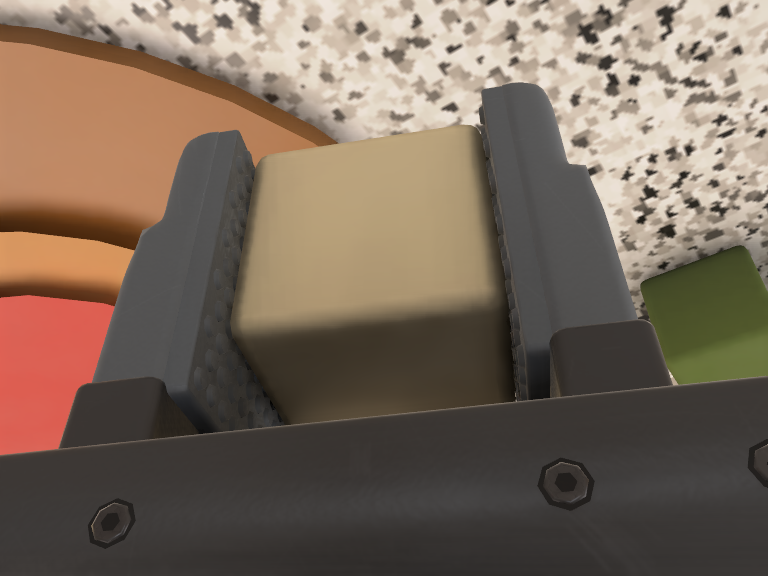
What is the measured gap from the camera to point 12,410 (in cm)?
30.0

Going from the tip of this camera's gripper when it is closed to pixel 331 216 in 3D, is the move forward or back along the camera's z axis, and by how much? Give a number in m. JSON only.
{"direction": "back", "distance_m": 0.022}

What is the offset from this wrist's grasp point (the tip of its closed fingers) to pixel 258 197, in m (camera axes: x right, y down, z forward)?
(-0.020, 0.003, -0.016)

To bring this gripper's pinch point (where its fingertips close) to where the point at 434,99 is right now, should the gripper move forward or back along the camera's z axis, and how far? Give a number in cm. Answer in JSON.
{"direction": "forward", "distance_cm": 7.7}

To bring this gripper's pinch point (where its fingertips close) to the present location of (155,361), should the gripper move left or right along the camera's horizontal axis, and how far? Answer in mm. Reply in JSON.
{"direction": "left", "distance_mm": 28}

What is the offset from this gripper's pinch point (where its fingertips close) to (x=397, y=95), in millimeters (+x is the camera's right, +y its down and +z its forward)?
(5, -39, 76)

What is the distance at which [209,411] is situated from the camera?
9.1cm

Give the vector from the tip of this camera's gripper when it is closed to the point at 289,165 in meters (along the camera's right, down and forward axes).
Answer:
(-0.015, -0.003, -0.012)

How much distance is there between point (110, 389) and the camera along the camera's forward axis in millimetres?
85

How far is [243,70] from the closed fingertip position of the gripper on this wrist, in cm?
9.0

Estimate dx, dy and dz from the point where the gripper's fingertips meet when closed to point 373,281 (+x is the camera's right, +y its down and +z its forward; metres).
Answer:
(0.000, 0.017, -0.032)

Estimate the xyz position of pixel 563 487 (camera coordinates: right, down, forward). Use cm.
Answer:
(1.6, 1.8, 6.1)

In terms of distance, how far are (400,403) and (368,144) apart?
44 mm

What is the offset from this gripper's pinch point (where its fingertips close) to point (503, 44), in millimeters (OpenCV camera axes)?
(34, -50, 63)

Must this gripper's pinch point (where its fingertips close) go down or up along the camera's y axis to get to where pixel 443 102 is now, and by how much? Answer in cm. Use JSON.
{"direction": "up", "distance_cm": 3.7}

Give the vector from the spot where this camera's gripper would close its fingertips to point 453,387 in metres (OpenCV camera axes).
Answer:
(0.012, 0.034, -0.022)

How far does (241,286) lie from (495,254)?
1.47 inches

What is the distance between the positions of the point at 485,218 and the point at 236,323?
0.04m

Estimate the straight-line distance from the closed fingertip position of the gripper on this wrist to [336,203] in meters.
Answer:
0.02

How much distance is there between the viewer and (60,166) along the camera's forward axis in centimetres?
21.5
